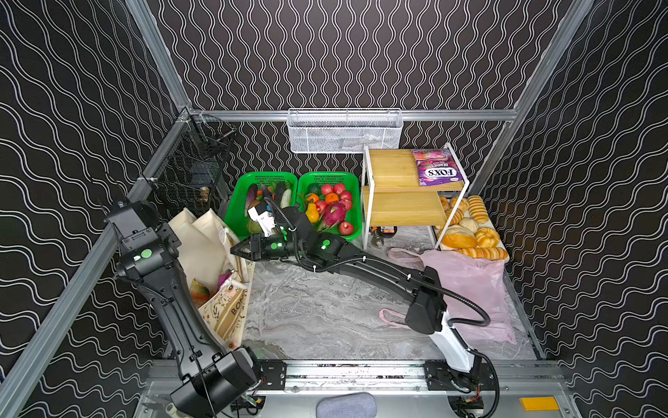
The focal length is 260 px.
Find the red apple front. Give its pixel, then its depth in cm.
(345, 228), 103.5 cm
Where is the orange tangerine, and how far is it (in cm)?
(331, 197), 113.5 cm
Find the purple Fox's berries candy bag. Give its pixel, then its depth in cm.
(436, 166), 79.8 cm
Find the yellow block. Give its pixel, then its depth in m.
(538, 402), 0.712 m
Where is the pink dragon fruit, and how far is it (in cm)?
(334, 212), 105.5 cm
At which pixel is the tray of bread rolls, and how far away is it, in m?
(471, 232), 1.029 m
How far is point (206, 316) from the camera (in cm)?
63.4
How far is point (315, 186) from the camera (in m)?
1.170
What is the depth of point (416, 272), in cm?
53.1
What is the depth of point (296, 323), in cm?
85.9
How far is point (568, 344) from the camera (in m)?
0.743
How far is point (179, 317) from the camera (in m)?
0.406
